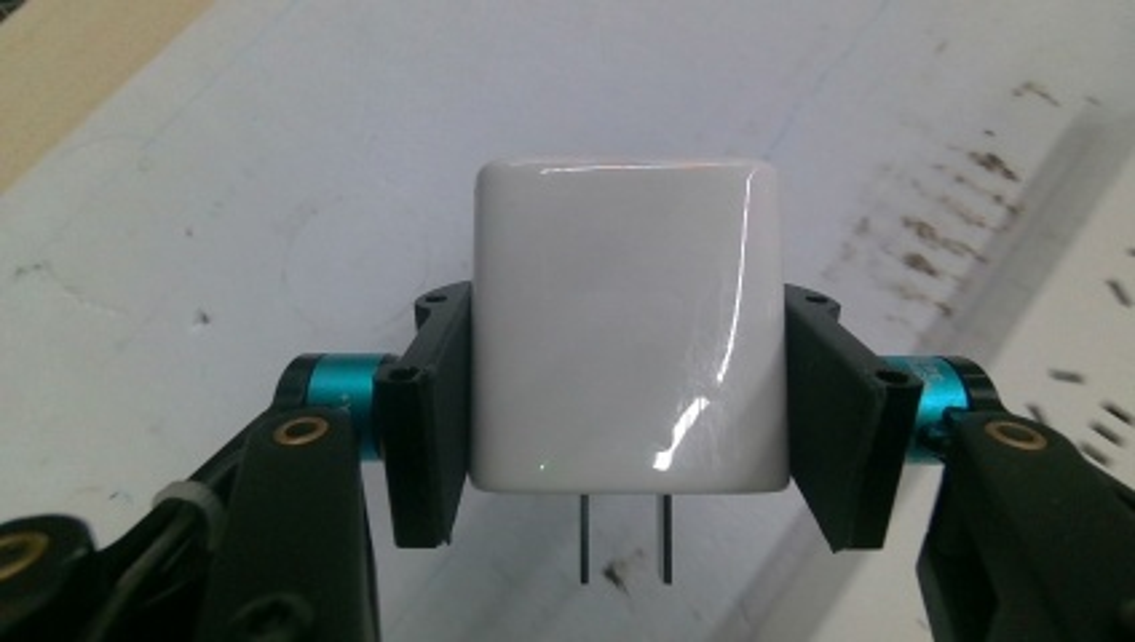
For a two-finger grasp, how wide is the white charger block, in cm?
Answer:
A gripper closing on the white charger block needs an opening of about 5.0 centimeters.
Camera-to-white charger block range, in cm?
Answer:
Looking through the camera, the white charger block is about 9.3 centimeters away.
